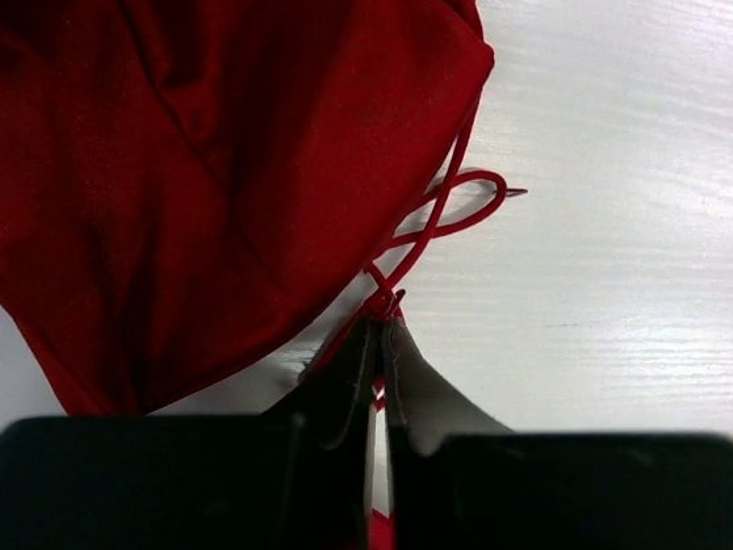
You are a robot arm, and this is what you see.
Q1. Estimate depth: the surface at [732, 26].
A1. Maybe 15.7 cm.

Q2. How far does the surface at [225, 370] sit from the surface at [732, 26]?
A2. Around 18.6 cm, point to point.

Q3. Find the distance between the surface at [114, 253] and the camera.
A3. 12.1 cm.

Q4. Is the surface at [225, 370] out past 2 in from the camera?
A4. yes

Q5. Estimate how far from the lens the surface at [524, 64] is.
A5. 15.0 cm or so.

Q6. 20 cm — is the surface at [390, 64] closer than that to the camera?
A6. yes

